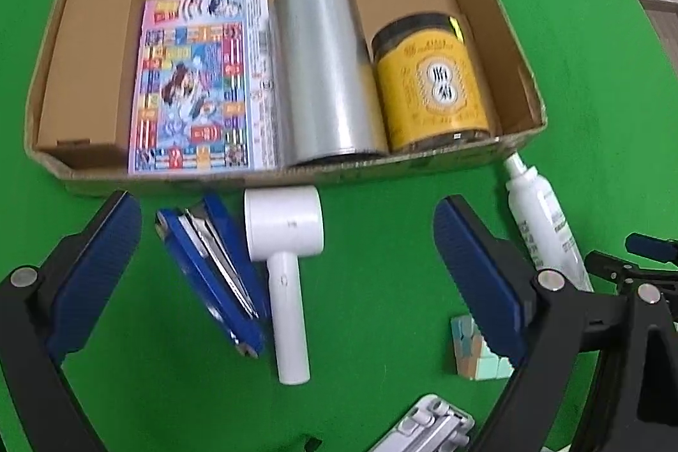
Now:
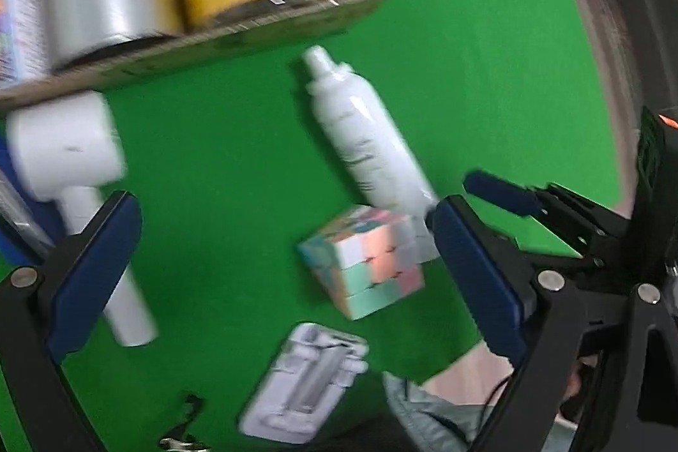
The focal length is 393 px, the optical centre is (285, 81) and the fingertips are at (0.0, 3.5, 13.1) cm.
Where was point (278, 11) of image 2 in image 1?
[457, 143]
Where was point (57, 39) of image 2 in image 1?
[296, 145]
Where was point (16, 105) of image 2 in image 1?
[246, 185]
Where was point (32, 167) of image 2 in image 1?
[254, 234]
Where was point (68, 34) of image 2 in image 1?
[305, 143]
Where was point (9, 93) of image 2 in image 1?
[242, 175]
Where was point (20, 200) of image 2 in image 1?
[227, 255]
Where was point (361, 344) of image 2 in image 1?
[469, 419]
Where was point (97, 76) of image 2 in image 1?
[319, 175]
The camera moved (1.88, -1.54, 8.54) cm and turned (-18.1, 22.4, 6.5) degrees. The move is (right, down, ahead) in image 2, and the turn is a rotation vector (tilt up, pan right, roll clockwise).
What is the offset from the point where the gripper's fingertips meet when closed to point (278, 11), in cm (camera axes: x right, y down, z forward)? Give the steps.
Match in image 1: (457, 143)
Lens distortion: too large to triangulate
Depth by eye ≈ 21.4 cm
Right of the camera = (x − centre x) × depth ÷ focal length = (278 − 285) × 21.4 ÷ 393 = -0.4 cm
Down from the camera = (y − centre y) × depth ÷ focal length = (11 − 81) × 21.4 ÷ 393 = -3.8 cm
Offset = (right, down, depth) − fingertips = (-0.4, -3.8, 21.4) − (0.0, 3.5, 13.1) = (-0.4, -7.3, 8.3) cm
Would the fingertips close on that exact spot? no
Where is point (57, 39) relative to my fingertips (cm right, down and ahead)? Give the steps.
Match in image 1: (296, 145)
Lens distortion: too large to triangulate
Depth by eye ≈ 18.4 cm
Right of the camera ≈ -12.2 cm
Down from the camera ≈ -2.2 cm
Offset = (right, down, depth) − fingertips = (-12.2, -2.2, 18.4) − (0.0, 3.5, 13.1) = (-12.2, -5.7, 5.3) cm
Would the fingertips close on that exact spot? no
